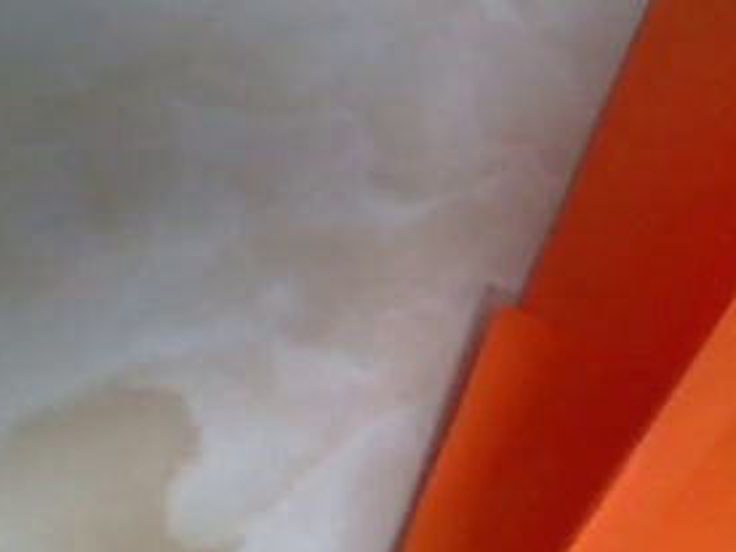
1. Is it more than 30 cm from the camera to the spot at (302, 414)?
No
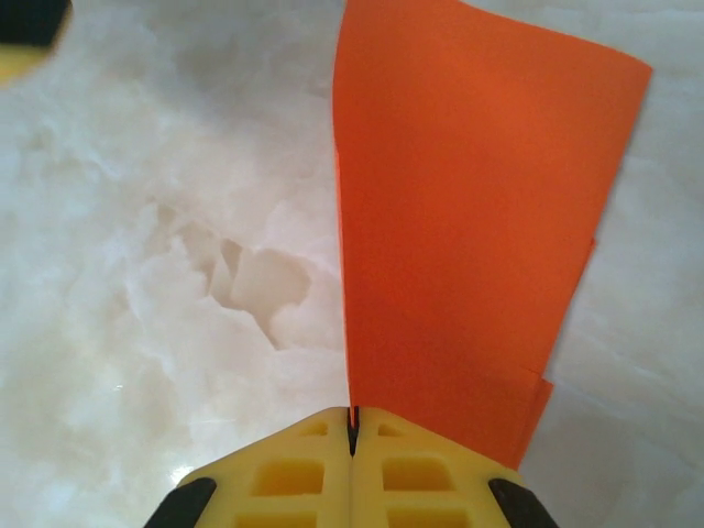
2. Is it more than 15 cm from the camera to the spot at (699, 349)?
No
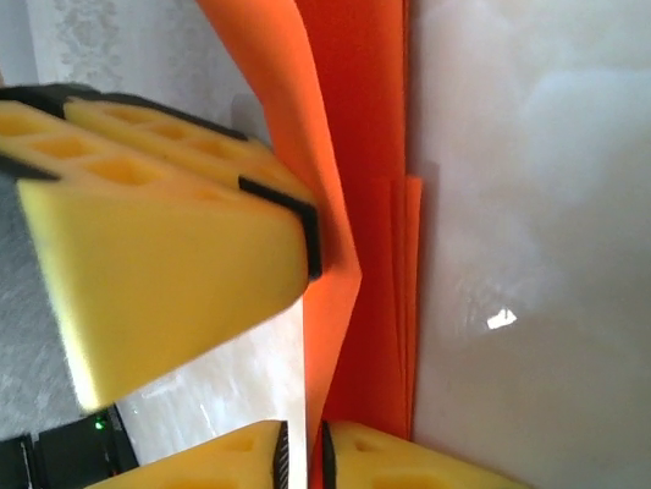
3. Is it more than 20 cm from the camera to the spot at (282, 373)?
No
